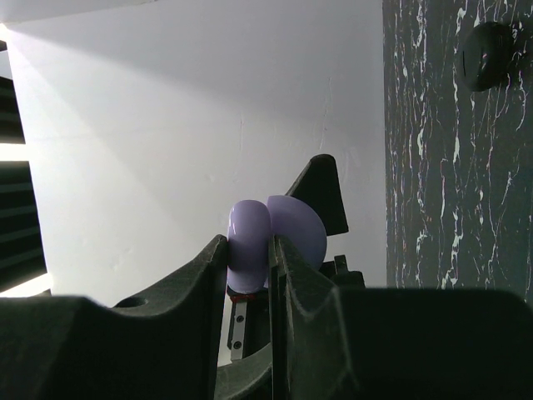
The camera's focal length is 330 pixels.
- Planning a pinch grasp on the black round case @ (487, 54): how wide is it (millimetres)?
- approximately 39 mm
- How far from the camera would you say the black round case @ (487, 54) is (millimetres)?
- approximately 234 mm
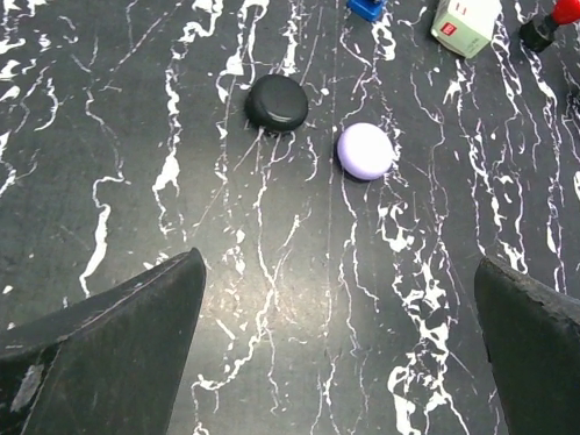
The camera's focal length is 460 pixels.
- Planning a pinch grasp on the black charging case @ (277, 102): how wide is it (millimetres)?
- approximately 49 mm
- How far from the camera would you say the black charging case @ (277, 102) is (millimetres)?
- approximately 357 mm
